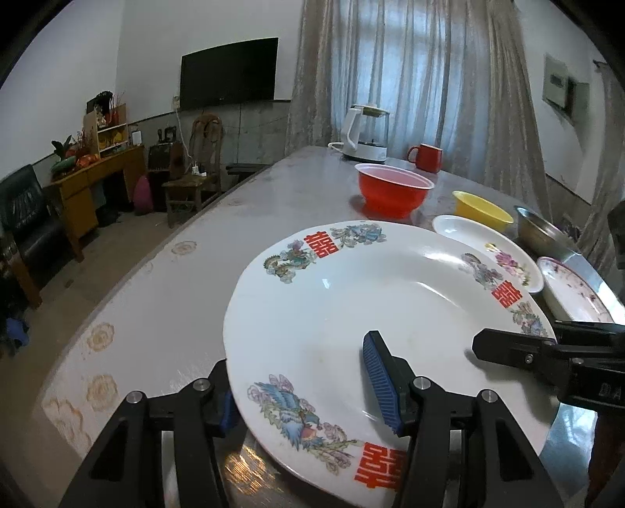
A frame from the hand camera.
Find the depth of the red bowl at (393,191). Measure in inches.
The depth of the red bowl at (393,191) is 10.5 in.
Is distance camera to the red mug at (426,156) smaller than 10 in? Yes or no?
no
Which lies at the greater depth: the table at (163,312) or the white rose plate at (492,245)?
Ranking the table at (163,312) and the white rose plate at (492,245) by depth, the farther comes out as the white rose plate.
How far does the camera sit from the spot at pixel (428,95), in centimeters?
Along the camera's viewing axis, the spot at pixel (428,95) is 127.9 cm out.
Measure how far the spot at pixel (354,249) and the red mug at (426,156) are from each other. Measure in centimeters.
The 3D distance between the spot at pixel (354,249) and the red mug at (426,156) comes to 68.2 cm.
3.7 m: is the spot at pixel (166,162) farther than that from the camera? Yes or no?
no
